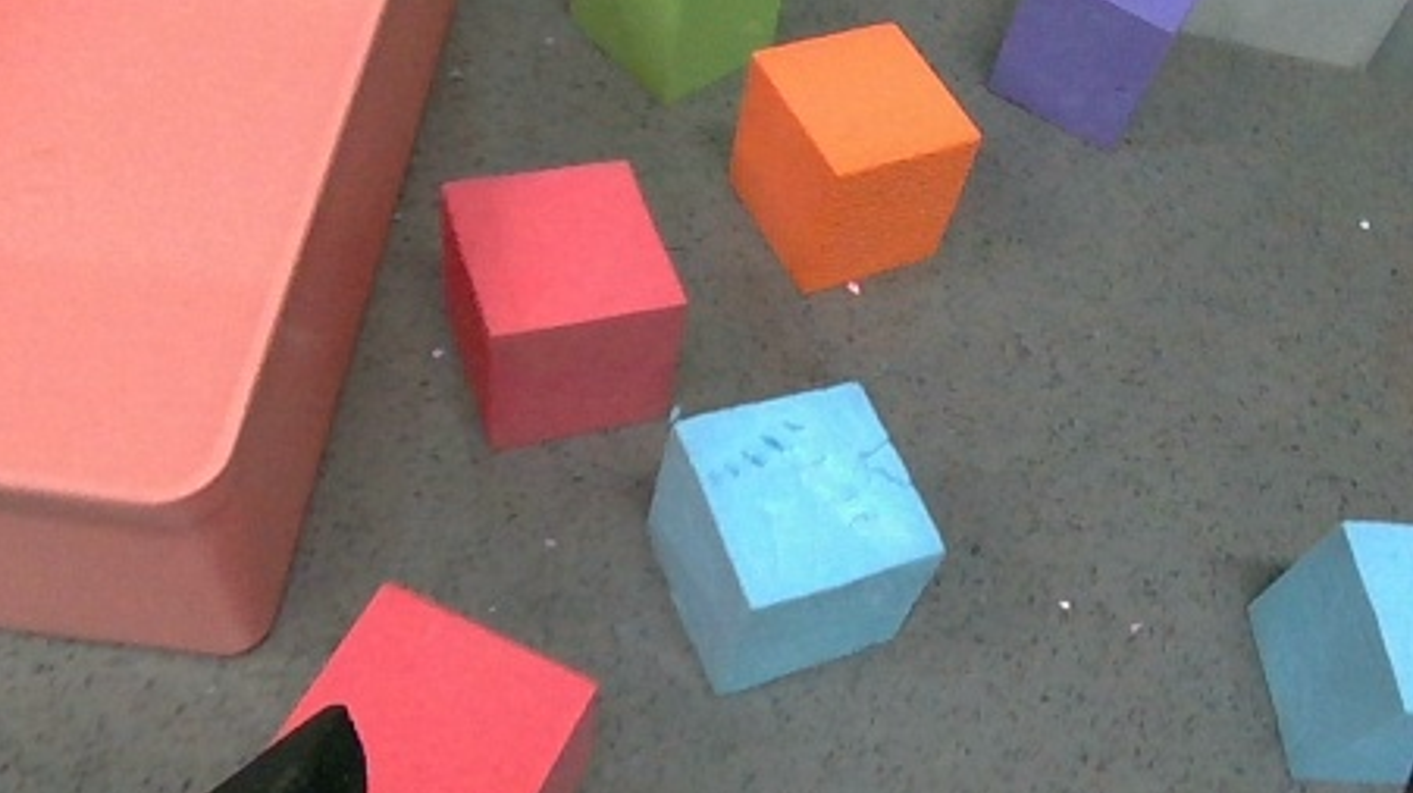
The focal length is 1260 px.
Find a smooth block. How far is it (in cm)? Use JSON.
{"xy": [797, 537], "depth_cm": 33.3}
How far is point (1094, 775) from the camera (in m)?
0.379
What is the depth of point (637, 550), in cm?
39.1
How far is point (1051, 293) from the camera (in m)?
0.485
